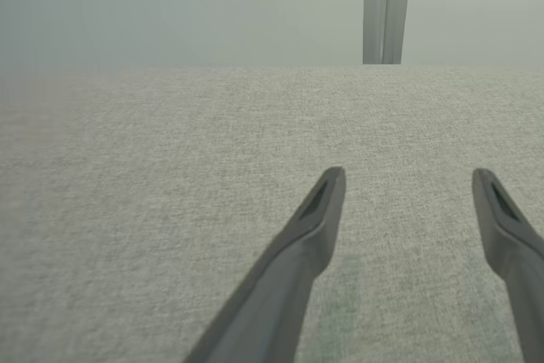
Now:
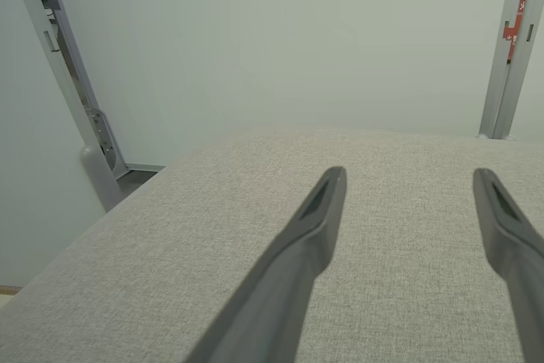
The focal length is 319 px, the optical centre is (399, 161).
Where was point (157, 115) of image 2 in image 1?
out of view
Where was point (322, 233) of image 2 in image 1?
on the gripper
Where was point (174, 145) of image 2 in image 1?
out of view
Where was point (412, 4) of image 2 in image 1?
out of view
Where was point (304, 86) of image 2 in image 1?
[83, 16]
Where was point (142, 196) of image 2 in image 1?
out of view
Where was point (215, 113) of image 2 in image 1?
out of view
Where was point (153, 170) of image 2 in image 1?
out of view
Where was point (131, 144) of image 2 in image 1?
out of view
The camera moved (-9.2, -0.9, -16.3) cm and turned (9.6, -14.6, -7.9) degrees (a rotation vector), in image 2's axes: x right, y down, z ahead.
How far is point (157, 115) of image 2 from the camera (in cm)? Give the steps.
Match in image 1: out of view, so can't triangulate
Estimated depth ≈ 81.6 cm
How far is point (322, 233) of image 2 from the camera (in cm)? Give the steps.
Match in image 1: it moves with the camera, so can't triangulate
Estimated depth ≈ 8.4 cm
